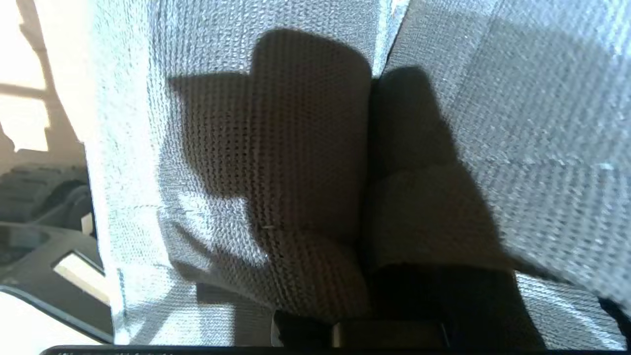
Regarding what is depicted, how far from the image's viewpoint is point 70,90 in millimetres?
405

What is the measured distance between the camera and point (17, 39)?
15.01 inches

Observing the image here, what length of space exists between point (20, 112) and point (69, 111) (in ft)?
0.21

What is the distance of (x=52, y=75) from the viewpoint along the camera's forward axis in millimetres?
397

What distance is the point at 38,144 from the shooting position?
1.410 ft

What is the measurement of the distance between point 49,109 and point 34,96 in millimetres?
21

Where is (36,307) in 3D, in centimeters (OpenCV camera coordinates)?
(-21.5, 10.0, 24.1)

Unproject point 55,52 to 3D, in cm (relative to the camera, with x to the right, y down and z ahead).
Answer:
(-32.0, -15.3, 38.6)

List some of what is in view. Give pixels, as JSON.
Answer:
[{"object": "grey-blue slippers", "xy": [305, 162]}]

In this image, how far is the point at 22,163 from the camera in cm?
44.0

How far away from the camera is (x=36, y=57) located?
0.39 metres

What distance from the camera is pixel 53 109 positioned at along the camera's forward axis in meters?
0.41

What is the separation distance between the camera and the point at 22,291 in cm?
23.7
